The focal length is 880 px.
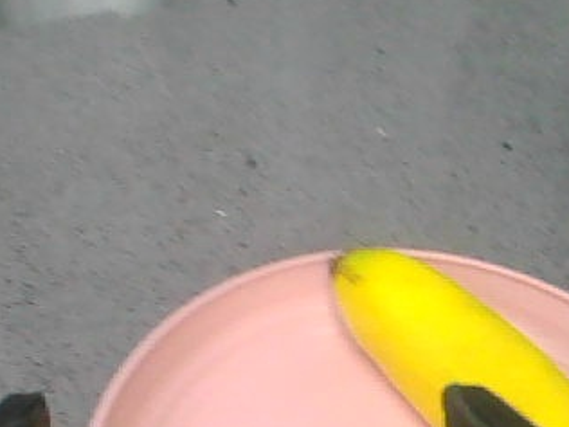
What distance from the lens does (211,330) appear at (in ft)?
1.09

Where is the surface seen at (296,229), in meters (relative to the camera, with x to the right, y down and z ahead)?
(0.005, 0.008, 0.411)

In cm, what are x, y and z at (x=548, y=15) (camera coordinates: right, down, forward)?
(17.0, -12.8, 59.2)

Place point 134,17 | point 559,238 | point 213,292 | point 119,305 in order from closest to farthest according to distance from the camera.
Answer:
1. point 213,292
2. point 119,305
3. point 559,238
4. point 134,17

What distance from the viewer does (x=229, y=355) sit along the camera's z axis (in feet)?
1.09

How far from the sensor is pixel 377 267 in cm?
32.7

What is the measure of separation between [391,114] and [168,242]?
15.8cm

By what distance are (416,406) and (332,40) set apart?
30.8cm

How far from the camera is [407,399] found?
315 mm

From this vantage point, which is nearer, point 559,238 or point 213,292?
point 213,292

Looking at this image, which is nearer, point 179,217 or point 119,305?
point 119,305

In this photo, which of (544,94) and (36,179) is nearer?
(36,179)

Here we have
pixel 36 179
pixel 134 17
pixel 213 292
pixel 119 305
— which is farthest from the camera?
pixel 134 17

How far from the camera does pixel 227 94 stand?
51.0cm

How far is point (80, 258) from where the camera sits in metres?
0.39

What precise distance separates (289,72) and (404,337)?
0.850 ft

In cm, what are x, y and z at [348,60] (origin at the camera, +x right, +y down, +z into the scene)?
(3.8, -9.2, 54.2)

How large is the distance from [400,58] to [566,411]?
310 mm

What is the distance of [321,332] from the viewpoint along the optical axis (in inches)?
13.61

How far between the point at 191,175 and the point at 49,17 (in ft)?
0.71

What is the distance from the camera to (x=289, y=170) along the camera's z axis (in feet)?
1.48

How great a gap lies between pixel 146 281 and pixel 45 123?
0.484 ft

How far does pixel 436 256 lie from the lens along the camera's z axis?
1.162 ft
